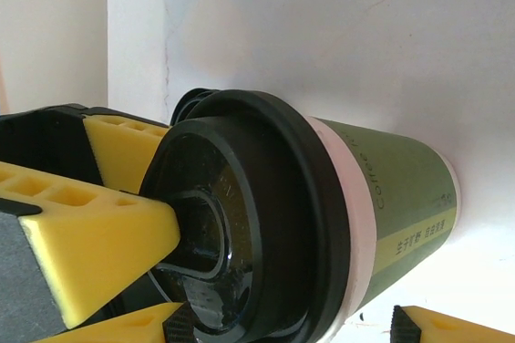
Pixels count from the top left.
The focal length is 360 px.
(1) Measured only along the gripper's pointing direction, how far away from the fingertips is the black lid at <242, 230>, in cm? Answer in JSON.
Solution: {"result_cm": 1.2}
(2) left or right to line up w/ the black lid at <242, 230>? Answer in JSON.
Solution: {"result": "left"}
